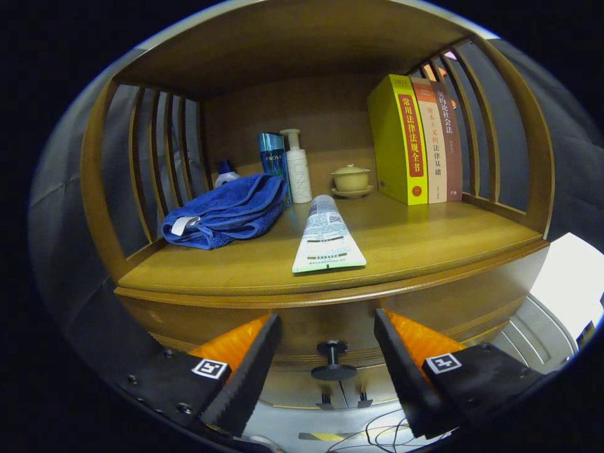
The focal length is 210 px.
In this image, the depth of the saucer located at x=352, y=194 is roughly 400 millimeters.
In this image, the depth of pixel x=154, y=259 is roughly 255 millimeters.
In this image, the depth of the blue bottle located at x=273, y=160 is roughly 403 millimeters.
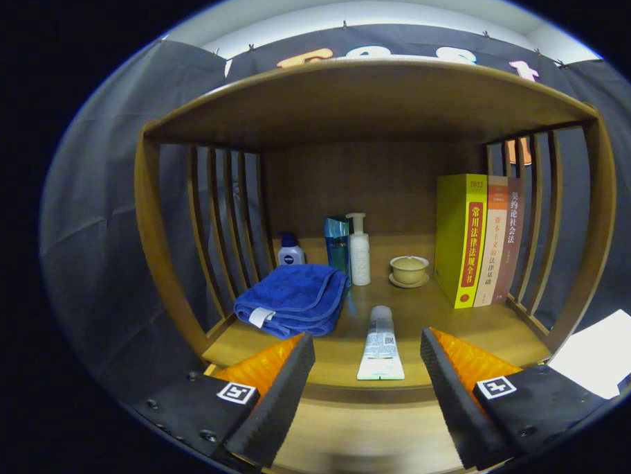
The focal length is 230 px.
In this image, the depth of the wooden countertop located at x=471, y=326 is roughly 282 millimeters.
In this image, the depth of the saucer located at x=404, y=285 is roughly 451 millimeters.
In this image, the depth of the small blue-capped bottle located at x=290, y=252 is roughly 539 millimeters.
